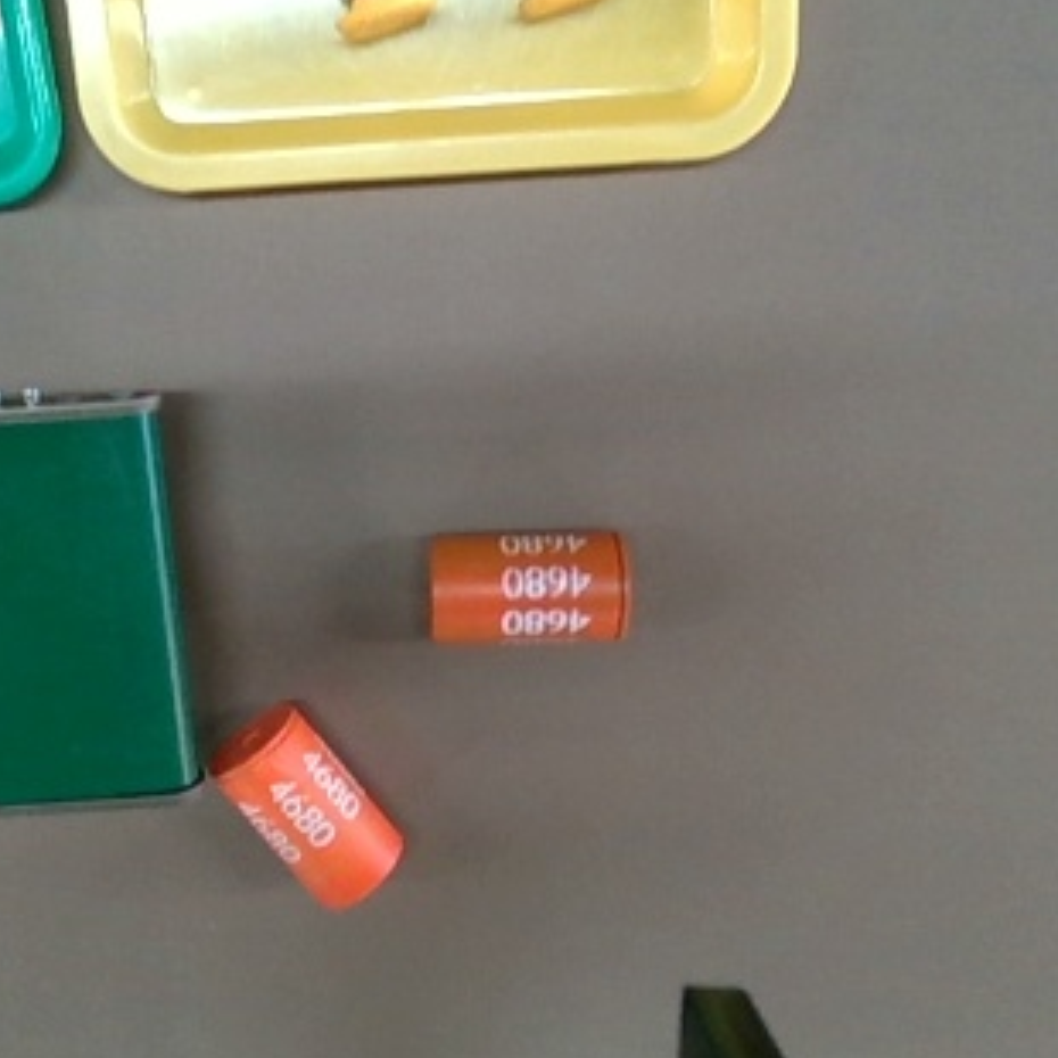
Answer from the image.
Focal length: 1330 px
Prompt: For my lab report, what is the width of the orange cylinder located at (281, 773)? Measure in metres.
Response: 0.044 m.

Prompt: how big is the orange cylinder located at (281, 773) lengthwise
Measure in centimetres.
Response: 8.9 cm.

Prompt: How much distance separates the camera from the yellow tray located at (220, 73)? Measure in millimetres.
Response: 509 mm.

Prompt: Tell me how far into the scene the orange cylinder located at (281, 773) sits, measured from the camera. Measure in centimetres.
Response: 54.9 cm.

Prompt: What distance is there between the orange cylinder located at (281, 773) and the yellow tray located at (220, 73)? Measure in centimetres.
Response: 28.1 cm.

